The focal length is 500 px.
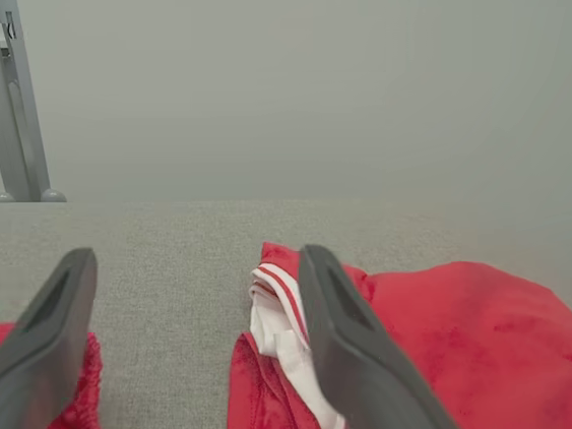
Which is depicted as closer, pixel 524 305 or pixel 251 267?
pixel 524 305

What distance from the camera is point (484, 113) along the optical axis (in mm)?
738

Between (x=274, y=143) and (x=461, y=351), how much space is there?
51.3 centimetres

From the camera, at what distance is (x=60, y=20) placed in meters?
0.614

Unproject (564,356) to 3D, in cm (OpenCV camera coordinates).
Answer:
(14.1, 7.3, 28.5)

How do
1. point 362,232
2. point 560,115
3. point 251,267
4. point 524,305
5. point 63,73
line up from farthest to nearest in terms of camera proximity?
point 560,115
point 63,73
point 362,232
point 251,267
point 524,305

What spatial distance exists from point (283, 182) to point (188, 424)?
1.791 feet

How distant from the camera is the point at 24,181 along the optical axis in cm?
71.1

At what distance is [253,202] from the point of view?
1.542 ft

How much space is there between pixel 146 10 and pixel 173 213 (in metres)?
0.332

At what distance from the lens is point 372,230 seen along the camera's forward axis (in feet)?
1.442

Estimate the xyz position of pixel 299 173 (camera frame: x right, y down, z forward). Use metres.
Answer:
(0.016, -0.061, 0.756)

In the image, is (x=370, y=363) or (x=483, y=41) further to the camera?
(x=483, y=41)

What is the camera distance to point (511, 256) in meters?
0.431

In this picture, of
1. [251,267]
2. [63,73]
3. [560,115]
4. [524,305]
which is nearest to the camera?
[524,305]

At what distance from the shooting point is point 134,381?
10.06 inches

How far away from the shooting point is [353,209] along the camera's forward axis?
1.549ft

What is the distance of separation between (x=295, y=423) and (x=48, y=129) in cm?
60.9

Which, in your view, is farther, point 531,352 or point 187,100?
point 187,100

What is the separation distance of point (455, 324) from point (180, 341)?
14.6 cm

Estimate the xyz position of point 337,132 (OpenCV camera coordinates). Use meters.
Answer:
(0.069, -0.115, 0.732)

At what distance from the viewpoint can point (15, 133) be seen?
675 millimetres

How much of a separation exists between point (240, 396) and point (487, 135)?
617 mm
